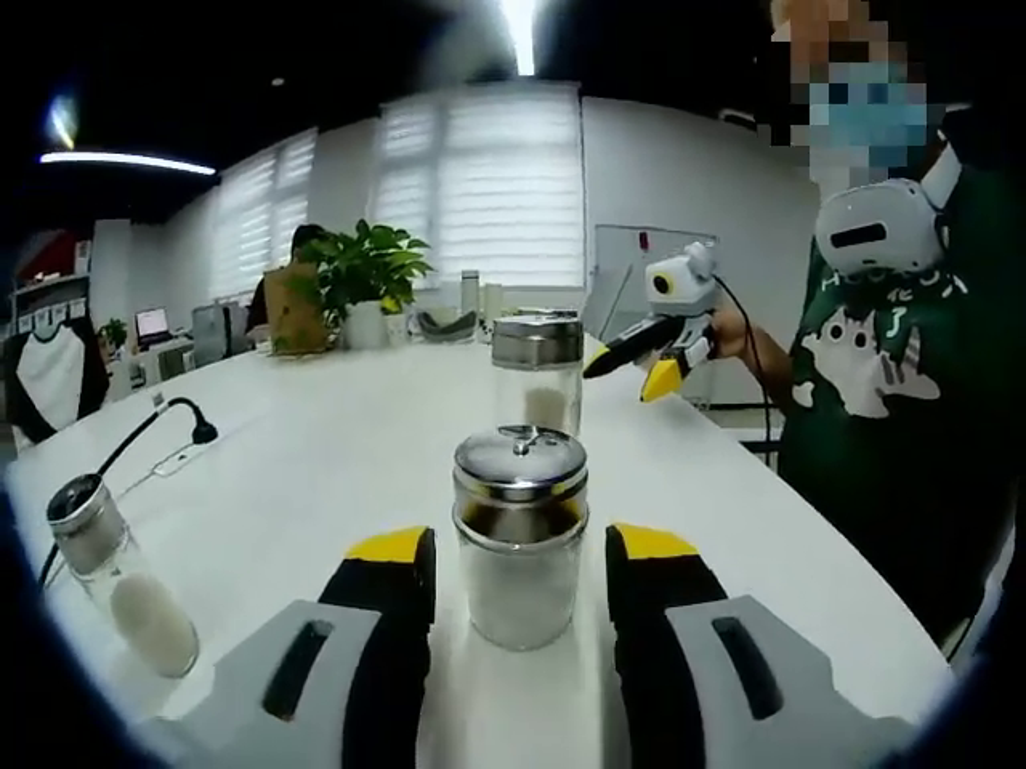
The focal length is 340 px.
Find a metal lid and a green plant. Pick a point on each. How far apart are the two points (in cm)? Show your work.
Metal lid: at (529, 343), depth ≈ 17.8 cm
Green plant: at (375, 263), depth ≈ 77.8 cm
Difference across the image ≈ 47.9 cm
Depth difference = 77.8 − 17.8 = 60.0 cm
Total distance = √(difference across the image² + depth difference²) = √(47.9² + 60.0²) = 76.8 cm
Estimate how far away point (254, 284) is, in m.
2.43
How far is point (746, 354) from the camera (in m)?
0.36
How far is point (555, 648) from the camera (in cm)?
10.9
